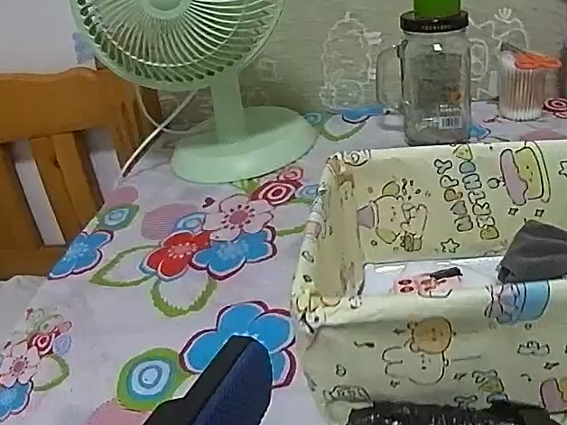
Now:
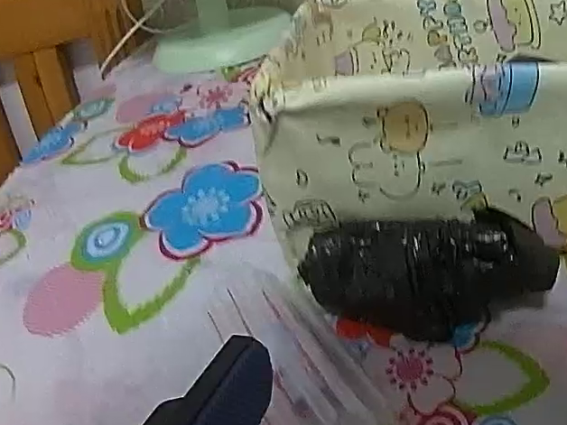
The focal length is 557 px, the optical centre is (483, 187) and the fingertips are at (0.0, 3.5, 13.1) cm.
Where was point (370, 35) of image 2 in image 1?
[390, 191]
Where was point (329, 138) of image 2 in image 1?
[364, 343]
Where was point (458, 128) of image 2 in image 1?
[477, 333]
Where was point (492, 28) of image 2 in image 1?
[505, 184]
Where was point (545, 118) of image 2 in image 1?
[554, 323]
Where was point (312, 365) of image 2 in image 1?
out of view
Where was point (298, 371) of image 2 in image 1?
out of view
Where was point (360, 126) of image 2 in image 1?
[392, 335]
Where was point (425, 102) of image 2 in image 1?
[449, 317]
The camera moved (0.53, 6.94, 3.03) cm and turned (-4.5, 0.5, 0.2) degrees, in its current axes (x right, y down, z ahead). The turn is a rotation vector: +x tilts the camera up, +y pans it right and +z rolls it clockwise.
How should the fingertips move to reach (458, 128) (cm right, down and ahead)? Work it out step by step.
Same point in image 1: (477, 333)
Lens distortion: small
Corrected for the turn = (477, 333) rotated by (4.5, -0.5, -0.2) degrees = (473, 287)
Parallax in y = 287 − 128 = 159 px
Pixels from centre = 287 − 187 = 100 px
Depth = (focal length × move down − pixels from centre × move ahead) ÷ parallax = (557 × 6.94 − 100 × 3.03) ÷ 159 = (3865.58 − 303) ÷ 159 = 3562.58 ÷ 159 = 22.4 cm
Right of the camera = (x − centre x) × depth ÷ focal length = (458 − 483) × 22.4 ÷ 557 = -1.0 cm
Down from the camera = (y − centre y) × depth ÷ focal length = (128 − 187) × 22.4 ÷ 557 = -2.4 cm
From the fingertips = (right, down, depth) − fingertips = (-1.0, -2.4, 22.4) − (0.0, 3.5, 13.1) = (-1.0, -5.9, 9.3) cm
Between the fingers? no
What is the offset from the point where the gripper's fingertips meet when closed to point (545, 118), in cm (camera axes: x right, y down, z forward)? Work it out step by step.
Same point in image 1: (554, 323)
Lens distortion: small
Corrected for the turn = (554, 323) rotated by (4.5, -0.5, -0.2) degrees = (548, 277)
Parallax in y = 277 − 118 = 159 px
Pixels from centre = 277 − 187 = 90 px
Depth = (focal length × move down − pixels from centre × move ahead) ÷ parallax = (557 × 6.94 − 90 × 3.03) ÷ 159 = (3865.58 − 272.7) ÷ 159 = 3592.88 ÷ 159 = 22.6 cm
Right of the camera = (x − centre x) × depth ÷ focal length = (545 − 483) × 22.6 ÷ 557 = 2.5 cm
Down from the camera = (y − centre y) × depth ÷ focal length = (118 − 187) × 22.6 ÷ 557 = -2.8 cm
From the fingertips = (right, down, depth) − fingertips = (2.5, -2.8, 22.6) − (0.0, 3.5, 13.1) = (2.5, -6.3, 9.5) cm
Between the fingers? no
